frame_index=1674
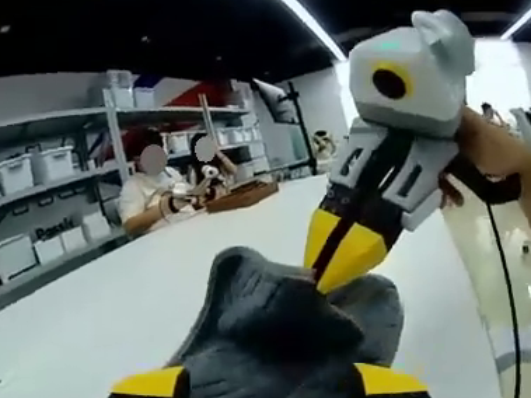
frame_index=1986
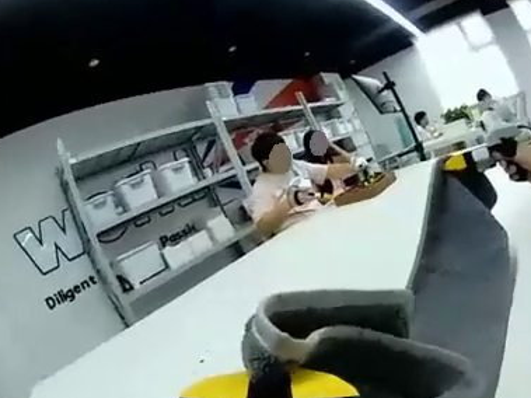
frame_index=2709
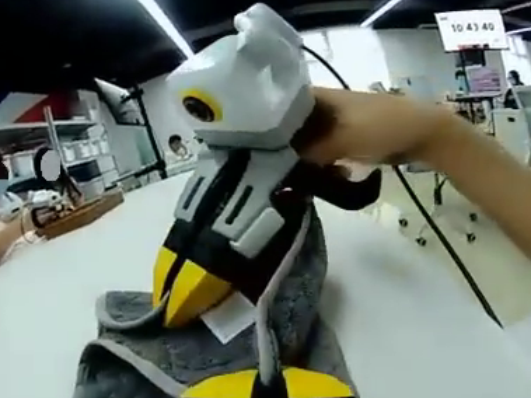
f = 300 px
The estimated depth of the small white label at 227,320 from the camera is 17 cm.
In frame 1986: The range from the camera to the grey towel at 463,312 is 29 cm.
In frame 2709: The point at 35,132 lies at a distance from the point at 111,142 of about 194 cm.
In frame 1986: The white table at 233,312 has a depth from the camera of 70 cm.
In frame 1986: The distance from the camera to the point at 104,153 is 213 cm.
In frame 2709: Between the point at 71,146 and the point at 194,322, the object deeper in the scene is the point at 71,146.
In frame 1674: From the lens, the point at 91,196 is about 274 cm away.
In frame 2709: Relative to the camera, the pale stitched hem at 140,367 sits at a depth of 12 cm.
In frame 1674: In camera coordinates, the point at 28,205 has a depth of 208 cm.
